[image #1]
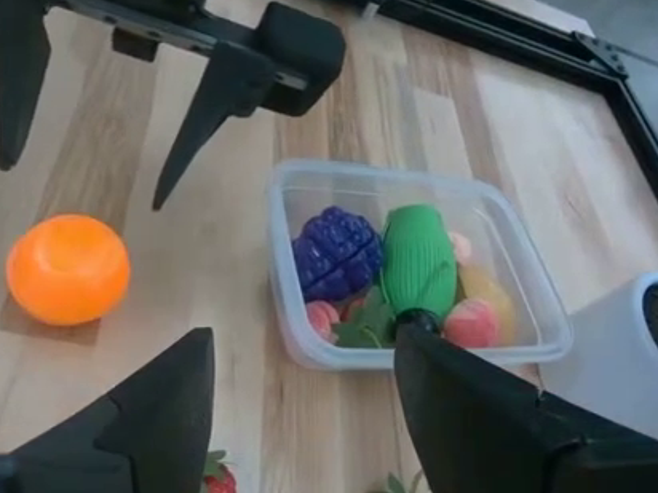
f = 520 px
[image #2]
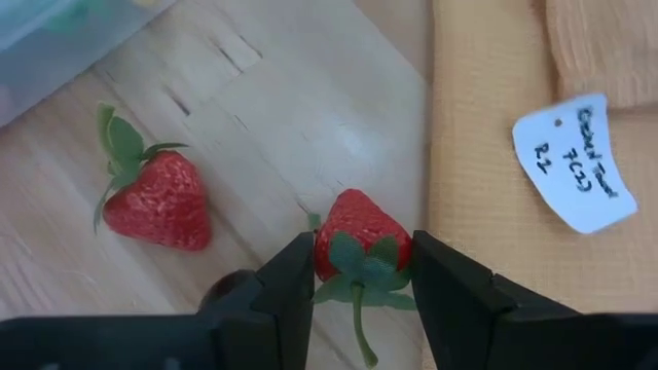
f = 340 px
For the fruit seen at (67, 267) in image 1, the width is 5.3 cm.
